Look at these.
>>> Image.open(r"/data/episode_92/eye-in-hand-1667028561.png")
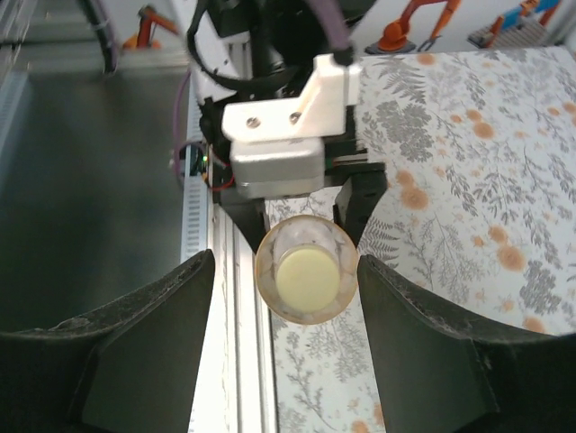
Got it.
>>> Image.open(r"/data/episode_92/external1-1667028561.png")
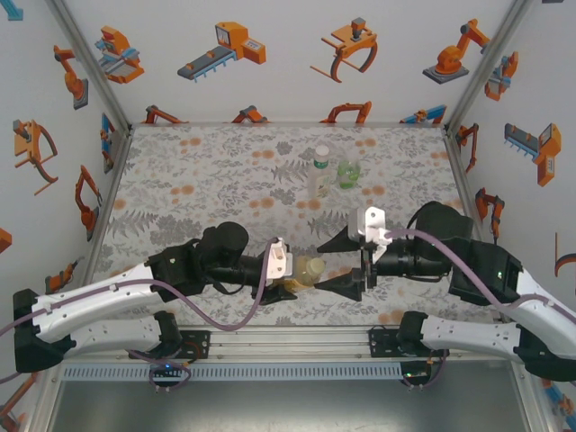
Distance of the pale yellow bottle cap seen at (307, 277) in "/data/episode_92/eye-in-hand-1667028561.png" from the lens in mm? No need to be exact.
161
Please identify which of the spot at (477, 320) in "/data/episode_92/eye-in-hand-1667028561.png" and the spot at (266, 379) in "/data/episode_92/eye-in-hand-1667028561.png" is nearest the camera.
spot at (477, 320) in "/data/episode_92/eye-in-hand-1667028561.png"
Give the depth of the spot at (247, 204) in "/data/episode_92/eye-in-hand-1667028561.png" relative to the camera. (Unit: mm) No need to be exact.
218
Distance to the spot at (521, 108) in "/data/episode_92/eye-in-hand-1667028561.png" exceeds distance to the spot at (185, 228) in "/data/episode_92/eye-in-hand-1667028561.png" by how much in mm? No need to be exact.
135
